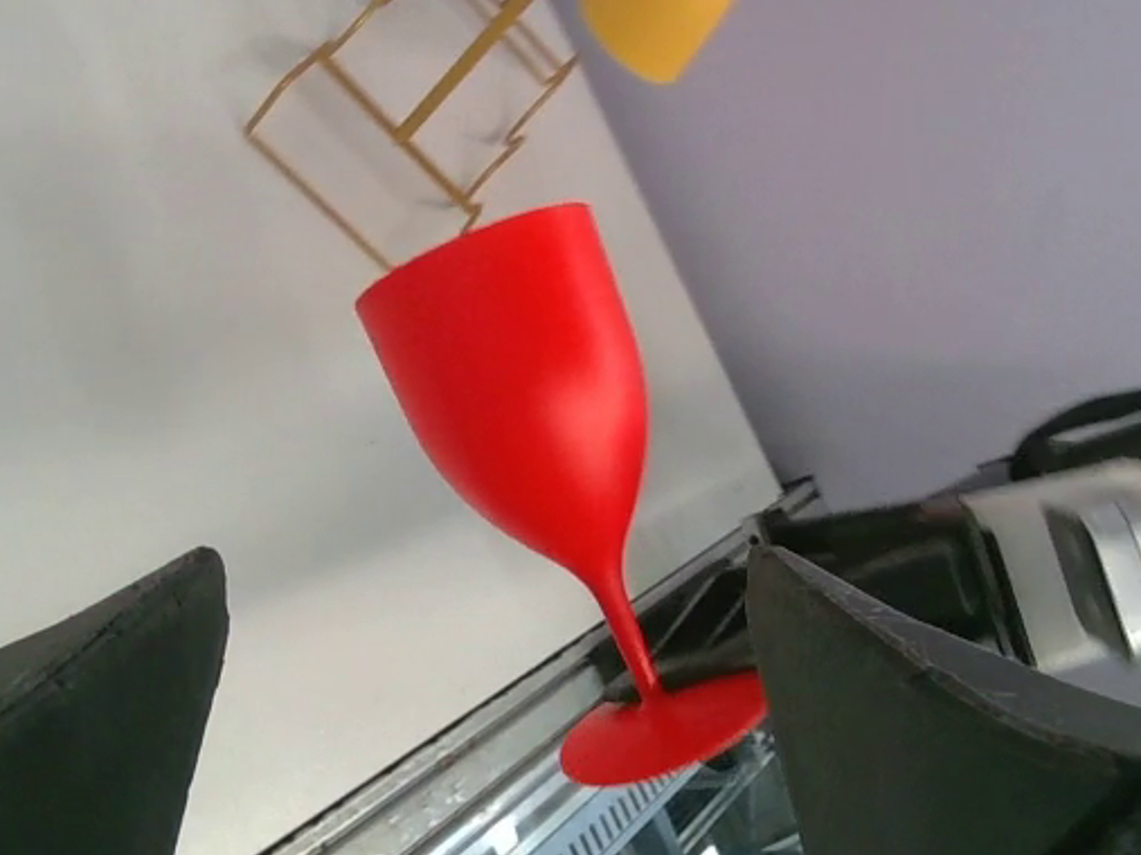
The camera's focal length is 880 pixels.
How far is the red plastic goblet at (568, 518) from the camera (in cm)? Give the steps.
Real size ≈ 16.6 cm
Opposite edges: (464, 235), (662, 773)
Size in the image = √((662 − 464)² + (773 − 235)²) = 573 px
Depth = focal length × real size ÷ size in the image = 880 × 16.6 ÷ 573 = 25.5 cm
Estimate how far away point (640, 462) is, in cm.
27.3
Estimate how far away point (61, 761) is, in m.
0.093
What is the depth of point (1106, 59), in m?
0.667
